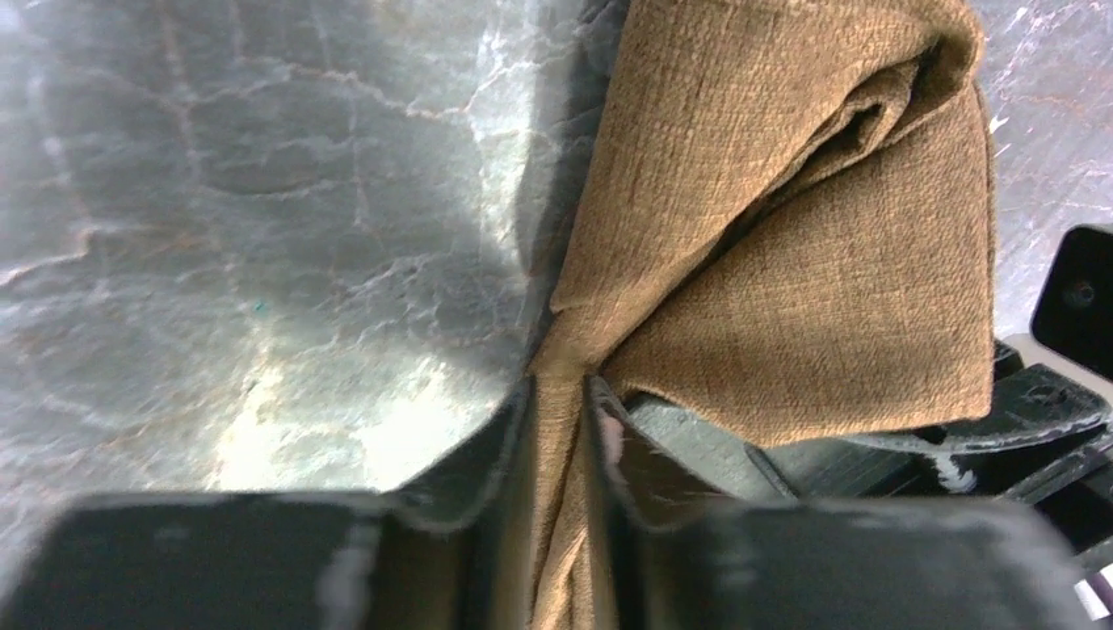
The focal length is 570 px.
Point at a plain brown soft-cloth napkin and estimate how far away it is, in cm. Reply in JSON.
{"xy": [794, 134], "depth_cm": 10.3}
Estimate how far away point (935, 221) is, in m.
0.12
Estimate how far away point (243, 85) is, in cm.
7.6
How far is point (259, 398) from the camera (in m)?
0.11
